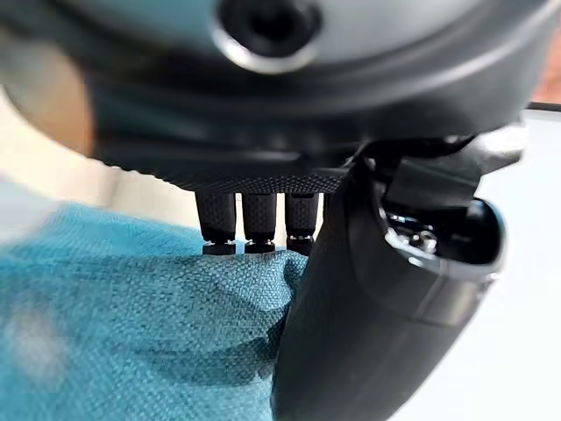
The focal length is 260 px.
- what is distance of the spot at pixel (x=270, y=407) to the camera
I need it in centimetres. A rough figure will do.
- It's 9cm away.
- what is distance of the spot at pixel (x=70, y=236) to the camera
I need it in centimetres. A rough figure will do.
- It's 13cm away.
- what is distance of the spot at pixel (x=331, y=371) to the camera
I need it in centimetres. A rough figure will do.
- It's 7cm away.
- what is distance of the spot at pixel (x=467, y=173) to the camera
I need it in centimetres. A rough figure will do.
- It's 6cm away.
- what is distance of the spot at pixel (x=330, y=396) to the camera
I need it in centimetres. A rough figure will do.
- It's 8cm away.
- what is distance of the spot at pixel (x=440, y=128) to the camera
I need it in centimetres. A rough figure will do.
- It's 5cm away.
